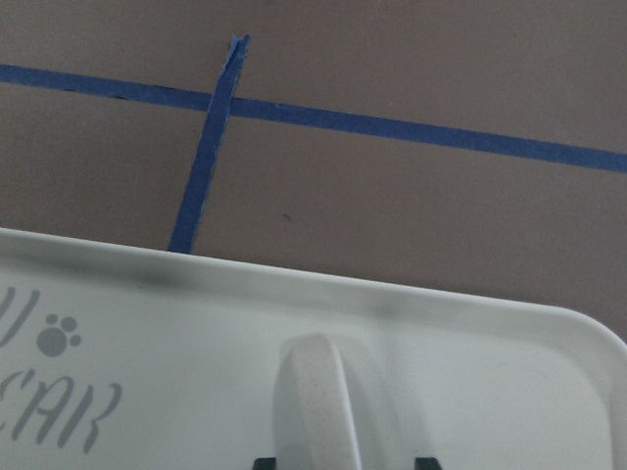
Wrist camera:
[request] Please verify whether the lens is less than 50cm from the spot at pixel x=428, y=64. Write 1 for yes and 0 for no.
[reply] 1
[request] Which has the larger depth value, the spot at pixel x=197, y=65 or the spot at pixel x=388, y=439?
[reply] spot at pixel x=197, y=65
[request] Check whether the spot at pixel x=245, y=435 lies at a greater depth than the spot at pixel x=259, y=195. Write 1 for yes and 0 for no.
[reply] 0
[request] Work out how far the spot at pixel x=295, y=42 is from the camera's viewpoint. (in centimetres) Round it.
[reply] 23
